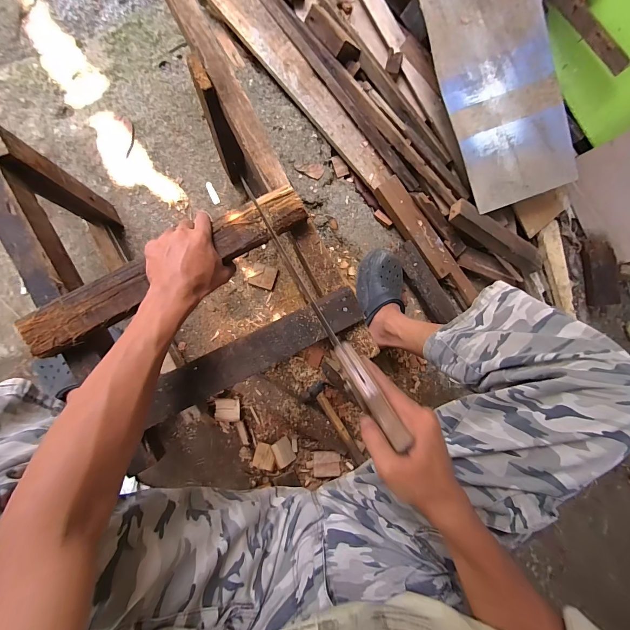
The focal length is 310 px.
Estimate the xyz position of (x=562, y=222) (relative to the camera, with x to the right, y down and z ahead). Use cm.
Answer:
(72.0, -26.9, 90.3)

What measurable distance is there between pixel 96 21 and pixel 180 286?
3.013 feet

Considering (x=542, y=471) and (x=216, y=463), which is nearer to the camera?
(x=542, y=471)

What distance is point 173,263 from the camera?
0.389 m

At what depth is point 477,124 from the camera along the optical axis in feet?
2.404

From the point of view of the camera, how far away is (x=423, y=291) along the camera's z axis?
0.810 metres

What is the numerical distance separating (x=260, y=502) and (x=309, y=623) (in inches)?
7.14

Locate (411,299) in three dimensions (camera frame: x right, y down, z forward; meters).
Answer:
(0.262, -0.042, 0.844)

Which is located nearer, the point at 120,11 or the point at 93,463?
the point at 93,463

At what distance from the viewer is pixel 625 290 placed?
36.98 inches

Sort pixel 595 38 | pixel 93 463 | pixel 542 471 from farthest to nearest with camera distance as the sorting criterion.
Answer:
pixel 595 38, pixel 542 471, pixel 93 463

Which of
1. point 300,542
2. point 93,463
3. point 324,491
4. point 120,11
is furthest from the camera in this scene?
point 120,11

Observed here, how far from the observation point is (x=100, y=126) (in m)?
0.771

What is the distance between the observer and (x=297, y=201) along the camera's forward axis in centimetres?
44.8

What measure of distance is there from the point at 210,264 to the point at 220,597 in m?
0.395

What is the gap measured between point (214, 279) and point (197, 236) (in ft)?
0.195

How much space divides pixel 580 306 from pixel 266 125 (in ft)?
3.373

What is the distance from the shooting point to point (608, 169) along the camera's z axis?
81.4cm

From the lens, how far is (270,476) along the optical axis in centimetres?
80.9

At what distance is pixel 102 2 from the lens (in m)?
0.810

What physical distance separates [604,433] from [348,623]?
326 millimetres

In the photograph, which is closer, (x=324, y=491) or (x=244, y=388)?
(x=324, y=491)

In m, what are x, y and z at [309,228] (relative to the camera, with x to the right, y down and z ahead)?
(-0.008, -0.136, 0.488)
